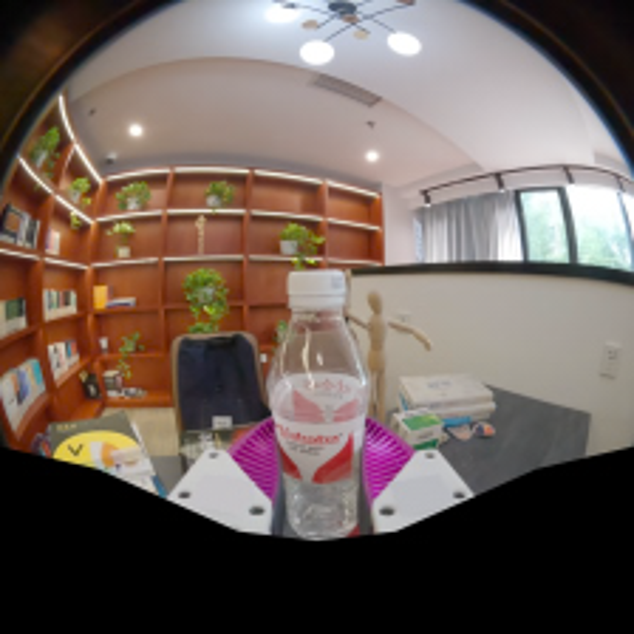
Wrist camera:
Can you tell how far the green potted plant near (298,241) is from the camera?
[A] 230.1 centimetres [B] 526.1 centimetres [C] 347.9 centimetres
[A] 230.1 centimetres
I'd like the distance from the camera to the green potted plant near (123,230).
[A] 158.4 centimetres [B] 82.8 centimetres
[A] 158.4 centimetres
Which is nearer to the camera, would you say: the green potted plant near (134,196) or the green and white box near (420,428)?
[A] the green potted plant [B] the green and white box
[B] the green and white box
